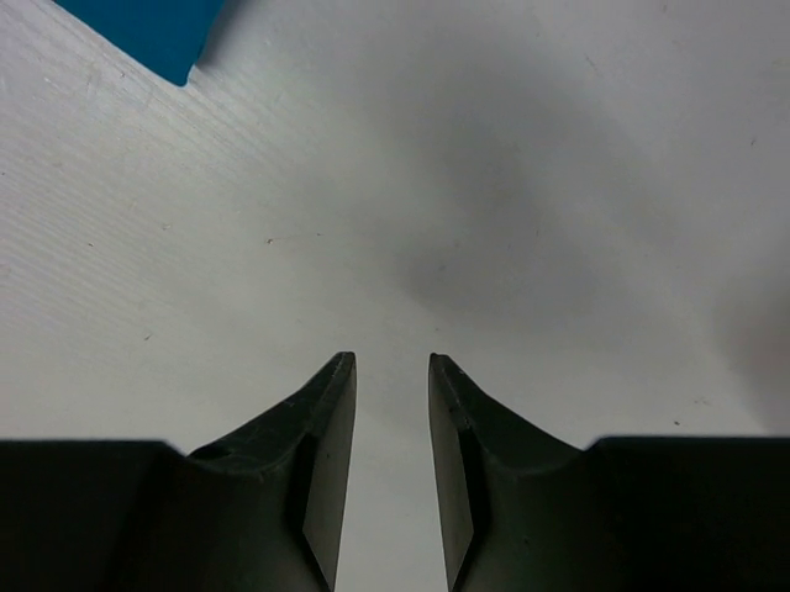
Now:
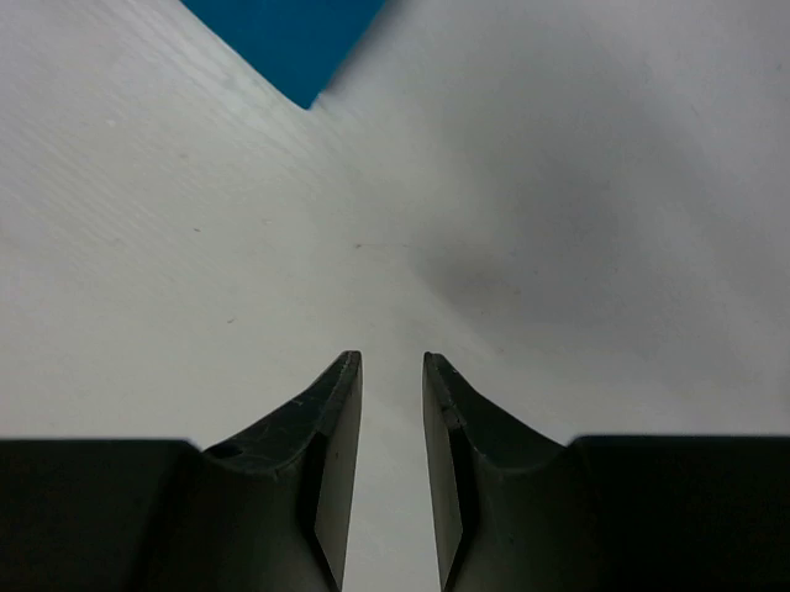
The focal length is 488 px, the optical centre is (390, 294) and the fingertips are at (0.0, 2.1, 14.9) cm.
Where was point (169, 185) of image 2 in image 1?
[47, 199]
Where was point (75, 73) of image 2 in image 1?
out of view
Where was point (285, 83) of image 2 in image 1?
[152, 58]
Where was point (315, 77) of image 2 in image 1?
[183, 45]
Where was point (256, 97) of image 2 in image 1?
[127, 90]
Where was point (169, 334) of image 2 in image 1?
[82, 362]
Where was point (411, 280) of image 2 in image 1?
[338, 273]
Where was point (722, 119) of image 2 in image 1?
[620, 68]
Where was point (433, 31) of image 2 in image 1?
[310, 0]
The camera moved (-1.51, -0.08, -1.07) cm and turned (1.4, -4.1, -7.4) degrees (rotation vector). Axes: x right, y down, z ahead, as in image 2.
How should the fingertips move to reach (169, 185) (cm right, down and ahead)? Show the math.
In image 1: (47, 199)
Lens distortion: small
Corrected for the turn = (47, 199) rotated by (-1.4, 4.1, 7.4) degrees = (112, 176)
Shift in x = 112 − 169 = -57 px
Pixels from centre = 112 − 390 = -278 px
Depth = (focal length × move right − pixels from centre × move ahead) / shift = (488 × (-1.51) − (-278) × (-1.07)) / (-57) = (-736.88 − 297.46) / (-57) = -1034.34 / (-57) = 18.1 cm
Right of the camera = (x − centre x) × depth / focal length = (169 − 390) × 18.1 / 488 = -8.2 cm
Down from the camera = (y − centre y) × depth / focal length = (185 − 294) × 18.1 / 488 = -4.0 cm
From the fingertips = (right, down, depth) − fingertips = (-8.2, -4.0, 18.1) − (0.0, 2.1, 14.9) = (-8.2, -6.1, 3.2) cm
Would closing now pinch that exact spot? no
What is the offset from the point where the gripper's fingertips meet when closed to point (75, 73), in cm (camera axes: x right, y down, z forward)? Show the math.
In image 1: out of view, so can't triangulate
Depth by eye ≈ 15.8 cm
Right of the camera ≈ -10.3 cm
Down from the camera ≈ -7.3 cm
From the fingertips = (right, down, depth) − fingertips = (-10.3, -7.3, 15.8) − (0.0, 2.1, 14.9) = (-10.3, -9.4, 0.9) cm
Would closing now pinch that exact spot? no
